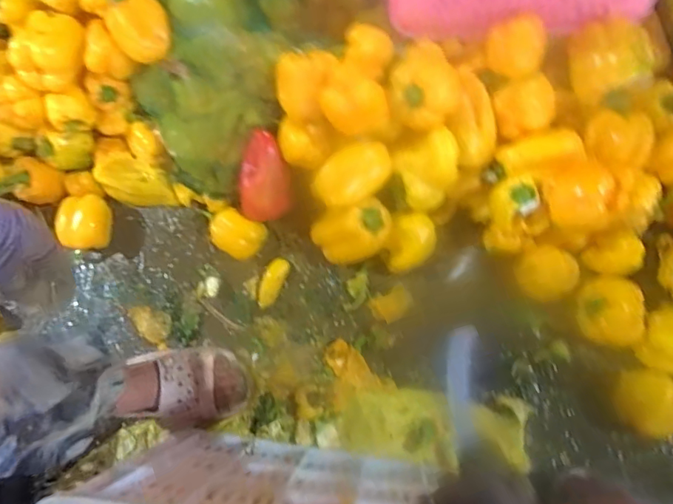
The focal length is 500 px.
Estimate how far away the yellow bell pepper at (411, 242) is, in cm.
73.5
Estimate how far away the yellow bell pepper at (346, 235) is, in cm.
72.6
